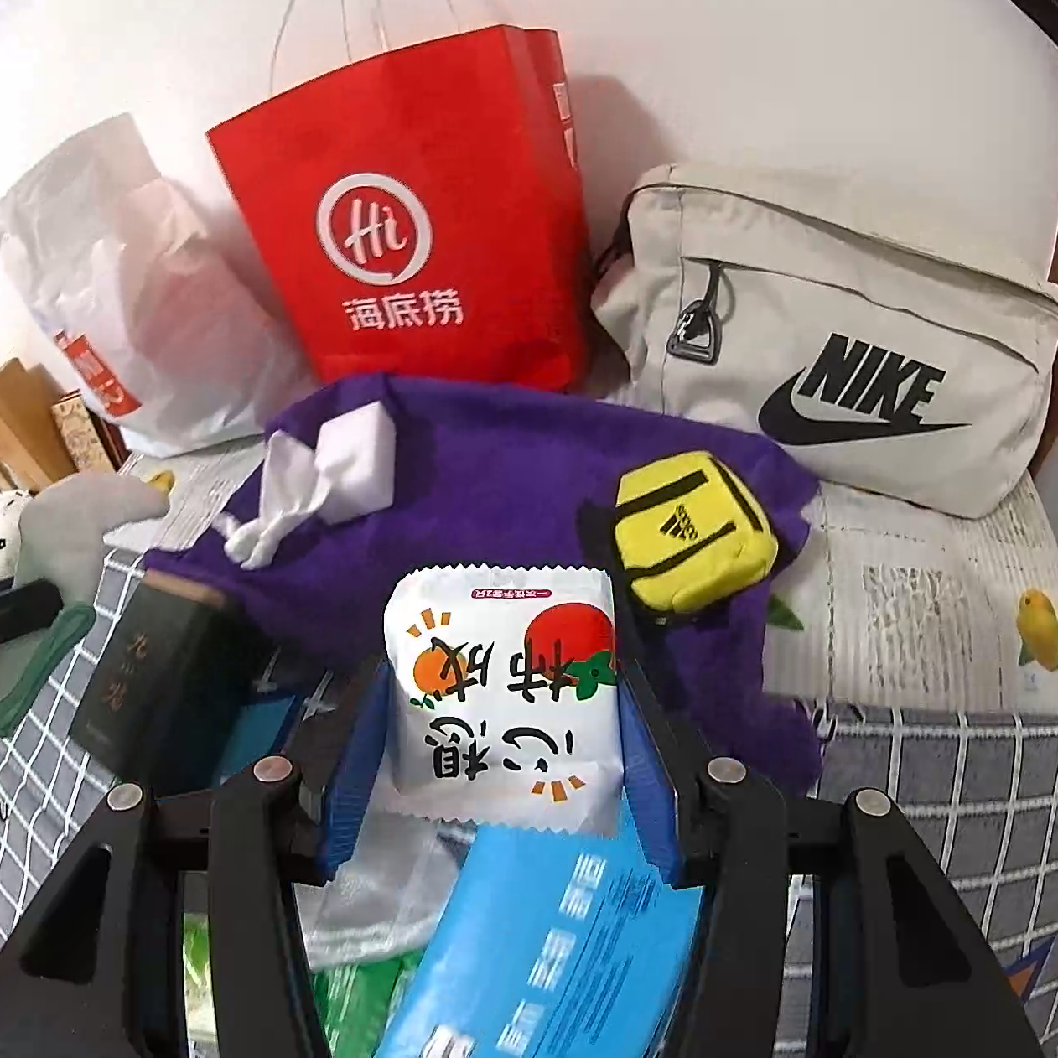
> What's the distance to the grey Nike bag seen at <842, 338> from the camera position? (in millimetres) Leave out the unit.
227
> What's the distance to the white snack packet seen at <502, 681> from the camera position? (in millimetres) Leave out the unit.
106
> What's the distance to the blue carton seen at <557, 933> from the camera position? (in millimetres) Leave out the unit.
131
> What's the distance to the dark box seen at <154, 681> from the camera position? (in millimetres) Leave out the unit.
216
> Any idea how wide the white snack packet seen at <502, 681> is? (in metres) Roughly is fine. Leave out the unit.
0.05
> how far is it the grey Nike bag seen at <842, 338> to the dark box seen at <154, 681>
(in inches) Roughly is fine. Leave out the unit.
16
